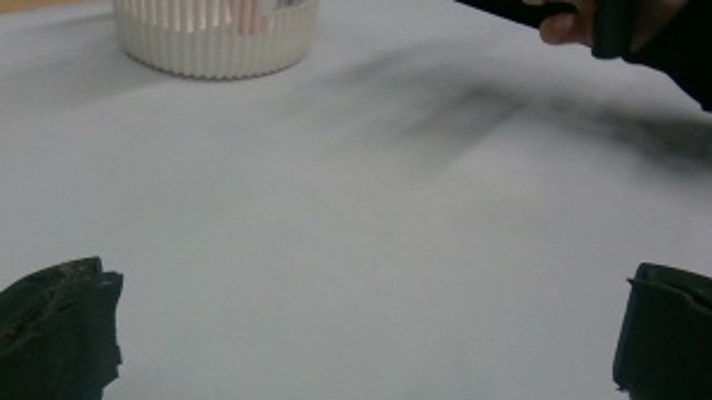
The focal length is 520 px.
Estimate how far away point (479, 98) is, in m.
0.39
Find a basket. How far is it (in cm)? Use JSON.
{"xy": [216, 22], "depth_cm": 31.8}
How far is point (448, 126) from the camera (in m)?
0.35
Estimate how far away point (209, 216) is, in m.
0.24
